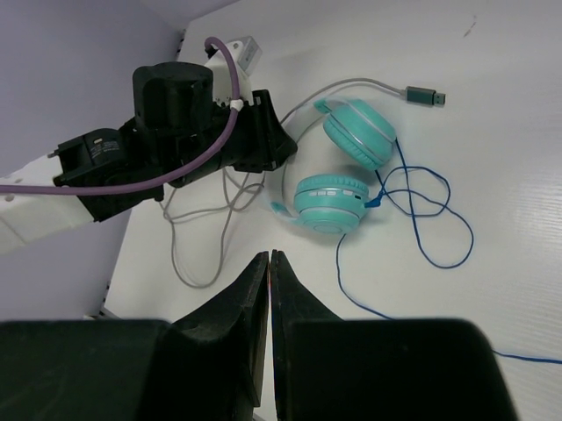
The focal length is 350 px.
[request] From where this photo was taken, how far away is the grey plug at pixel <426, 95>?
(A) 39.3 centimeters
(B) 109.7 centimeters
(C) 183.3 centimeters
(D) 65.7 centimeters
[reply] (A)
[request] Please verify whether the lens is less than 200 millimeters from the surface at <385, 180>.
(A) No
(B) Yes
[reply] (A)
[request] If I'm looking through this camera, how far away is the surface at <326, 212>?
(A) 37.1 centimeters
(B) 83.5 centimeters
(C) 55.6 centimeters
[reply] (A)
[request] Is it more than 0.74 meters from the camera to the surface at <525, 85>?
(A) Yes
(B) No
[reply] (B)
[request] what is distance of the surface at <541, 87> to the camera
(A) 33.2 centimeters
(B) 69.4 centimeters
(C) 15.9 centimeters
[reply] (A)
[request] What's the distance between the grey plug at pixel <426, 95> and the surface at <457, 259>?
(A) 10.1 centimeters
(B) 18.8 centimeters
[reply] (B)
